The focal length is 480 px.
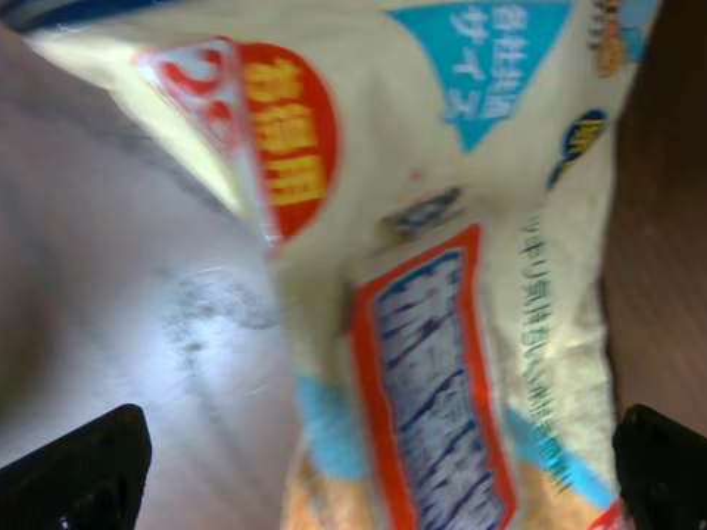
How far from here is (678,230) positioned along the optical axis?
0.478 feet

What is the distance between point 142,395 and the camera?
184 millimetres

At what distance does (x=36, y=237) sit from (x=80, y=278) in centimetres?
1.9

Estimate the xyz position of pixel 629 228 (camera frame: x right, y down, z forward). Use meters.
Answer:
(0.088, -0.011, 0.147)

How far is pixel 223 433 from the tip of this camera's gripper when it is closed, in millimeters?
112

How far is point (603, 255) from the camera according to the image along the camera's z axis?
0.151 meters

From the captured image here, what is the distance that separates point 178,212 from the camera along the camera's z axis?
15.6 centimetres

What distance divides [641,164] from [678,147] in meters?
0.011

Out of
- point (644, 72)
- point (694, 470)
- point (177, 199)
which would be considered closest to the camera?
point (694, 470)

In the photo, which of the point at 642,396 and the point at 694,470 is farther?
the point at 642,396

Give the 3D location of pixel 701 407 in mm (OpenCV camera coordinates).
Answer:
(127, 52, 167)

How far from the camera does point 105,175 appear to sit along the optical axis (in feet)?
0.505

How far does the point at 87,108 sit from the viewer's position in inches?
5.78

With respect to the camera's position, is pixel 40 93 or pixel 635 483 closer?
pixel 635 483

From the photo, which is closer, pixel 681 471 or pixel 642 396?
pixel 681 471

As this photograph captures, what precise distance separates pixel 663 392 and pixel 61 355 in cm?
22.0

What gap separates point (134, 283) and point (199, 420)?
0.059m

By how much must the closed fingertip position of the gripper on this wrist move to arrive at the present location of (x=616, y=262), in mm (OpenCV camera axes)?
(82, -35, 56)

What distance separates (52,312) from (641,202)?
7.95 inches

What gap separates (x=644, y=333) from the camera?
15.9 cm

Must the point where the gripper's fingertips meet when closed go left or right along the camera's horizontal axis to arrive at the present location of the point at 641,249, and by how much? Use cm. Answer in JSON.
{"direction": "right", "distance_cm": 8.9}

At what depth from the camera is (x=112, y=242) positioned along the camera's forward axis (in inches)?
6.37

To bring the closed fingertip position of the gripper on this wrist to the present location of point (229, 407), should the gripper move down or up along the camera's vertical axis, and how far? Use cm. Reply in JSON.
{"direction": "down", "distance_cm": 2.0}

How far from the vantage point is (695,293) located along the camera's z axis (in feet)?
0.499

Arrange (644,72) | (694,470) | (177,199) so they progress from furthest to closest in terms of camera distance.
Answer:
(177,199), (644,72), (694,470)

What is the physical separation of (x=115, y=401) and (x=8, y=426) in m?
0.049

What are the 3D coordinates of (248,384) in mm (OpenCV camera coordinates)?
(-39, 44, 179)
